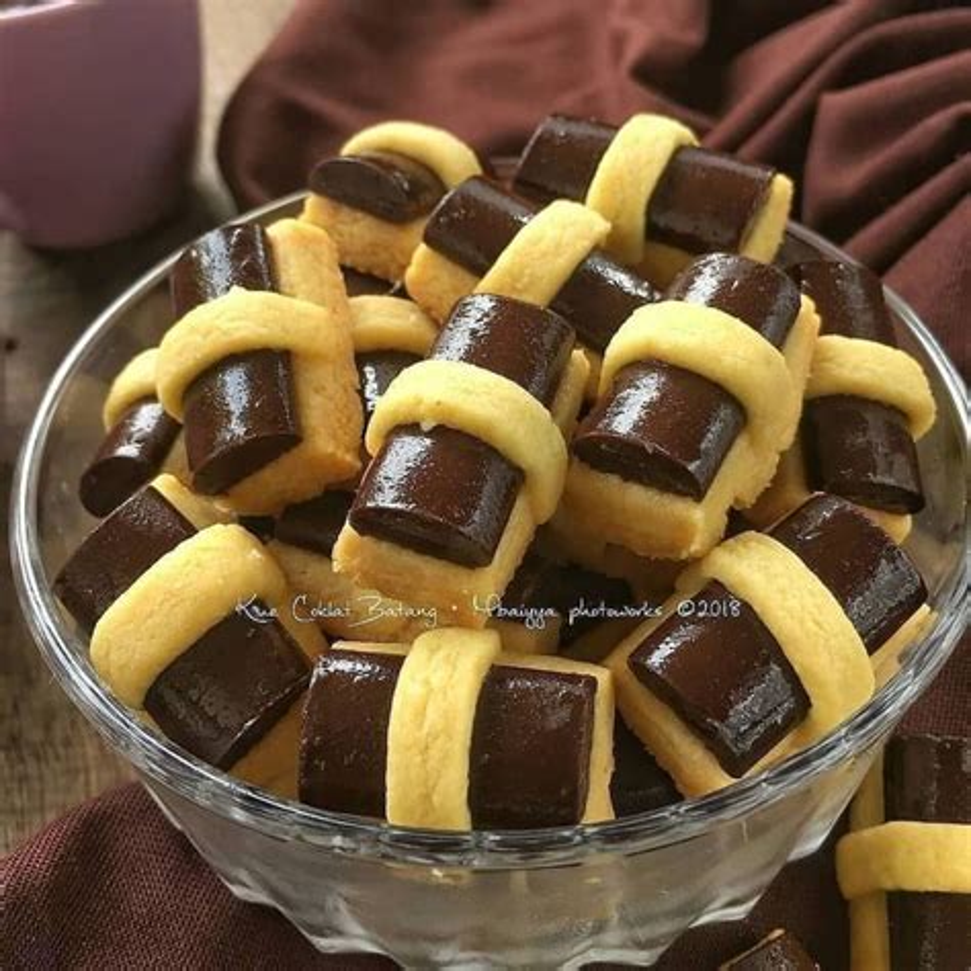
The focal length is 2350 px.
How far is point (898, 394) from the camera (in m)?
0.341
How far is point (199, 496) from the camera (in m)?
0.336
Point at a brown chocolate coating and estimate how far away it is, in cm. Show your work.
Location: (500, 744)
Endpoints: (304, 728), (588, 752)
Apparent size = √((588 − 304)² + (752 − 728)²) = 285 px
Actual size ≈ 3.7 cm
Distance = focal length × actual size ÷ apparent size = 2350 × 3.7 ÷ 285 = 30.5 cm
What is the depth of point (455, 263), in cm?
35.0
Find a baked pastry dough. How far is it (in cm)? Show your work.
Location: (509, 439)
Endpoints: (412, 603), (574, 351)
Apparent size = √((574 − 412)² + (603 − 351)²) = 300 px
Actual size ≈ 3.9 cm
Distance = focal length × actual size ÷ apparent size = 2350 × 3.9 ÷ 300 = 30.6 cm
